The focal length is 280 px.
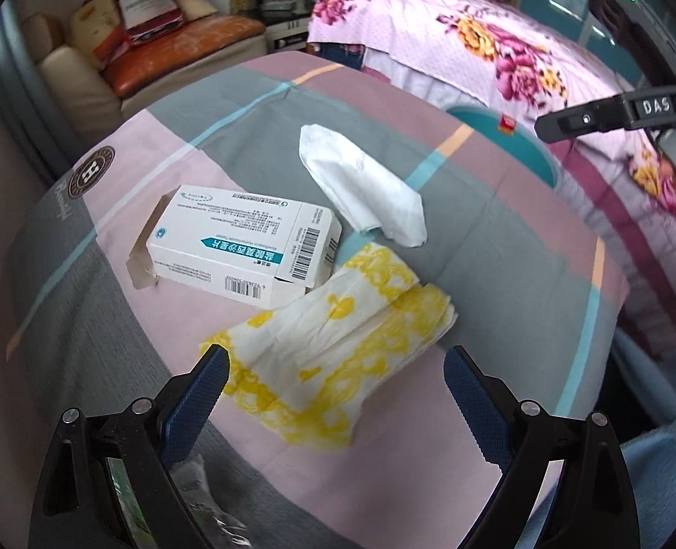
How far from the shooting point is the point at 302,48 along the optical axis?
1179mm

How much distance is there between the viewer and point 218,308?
178 mm

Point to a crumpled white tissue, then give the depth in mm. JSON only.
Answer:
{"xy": [366, 190], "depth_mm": 212}

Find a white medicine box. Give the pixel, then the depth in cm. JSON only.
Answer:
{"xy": [246, 245], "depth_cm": 17.6}

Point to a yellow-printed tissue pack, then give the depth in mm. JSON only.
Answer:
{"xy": [343, 342], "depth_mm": 151}

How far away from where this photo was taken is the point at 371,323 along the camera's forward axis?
0.503 ft

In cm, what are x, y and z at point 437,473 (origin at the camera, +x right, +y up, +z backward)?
(6.2, -12.3, -13.5)

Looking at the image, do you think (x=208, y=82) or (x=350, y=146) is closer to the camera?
(x=350, y=146)

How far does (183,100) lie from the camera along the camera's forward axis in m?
0.29

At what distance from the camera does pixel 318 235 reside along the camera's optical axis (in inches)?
7.26

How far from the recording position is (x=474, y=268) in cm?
19.6

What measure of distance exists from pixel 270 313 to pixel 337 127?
0.20 meters

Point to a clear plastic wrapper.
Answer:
(205, 503)

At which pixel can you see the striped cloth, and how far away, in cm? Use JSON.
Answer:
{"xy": [504, 259], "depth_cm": 20.1}

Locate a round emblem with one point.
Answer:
(90, 172)

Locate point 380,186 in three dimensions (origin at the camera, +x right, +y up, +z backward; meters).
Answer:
(0.033, 0.069, -0.214)

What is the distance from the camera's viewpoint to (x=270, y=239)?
17.9 cm

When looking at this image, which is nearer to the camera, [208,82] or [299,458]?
[299,458]

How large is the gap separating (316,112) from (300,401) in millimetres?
275

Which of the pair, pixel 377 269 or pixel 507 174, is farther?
pixel 507 174

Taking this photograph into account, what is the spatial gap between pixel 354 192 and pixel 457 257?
9.1 centimetres

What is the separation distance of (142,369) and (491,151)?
38.5 cm

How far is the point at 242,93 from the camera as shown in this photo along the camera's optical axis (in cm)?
29.2
